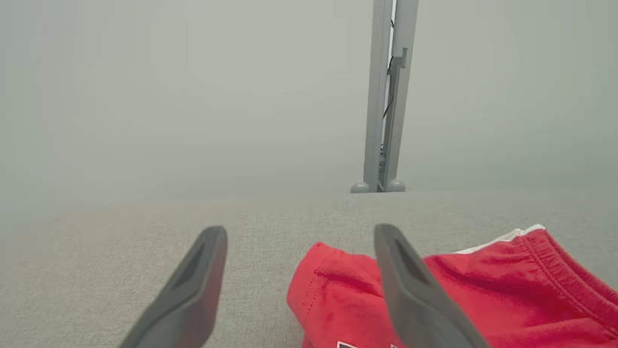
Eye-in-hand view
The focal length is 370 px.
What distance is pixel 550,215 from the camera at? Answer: About 431 mm
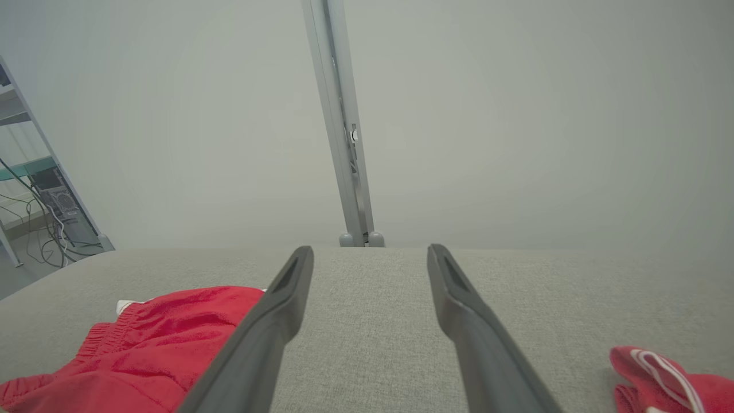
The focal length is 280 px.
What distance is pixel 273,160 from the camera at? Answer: About 687 mm
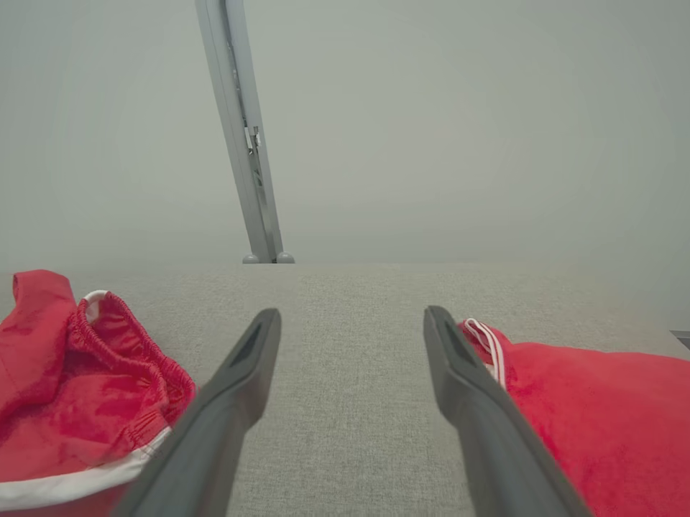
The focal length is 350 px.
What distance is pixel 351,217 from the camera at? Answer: About 738 mm
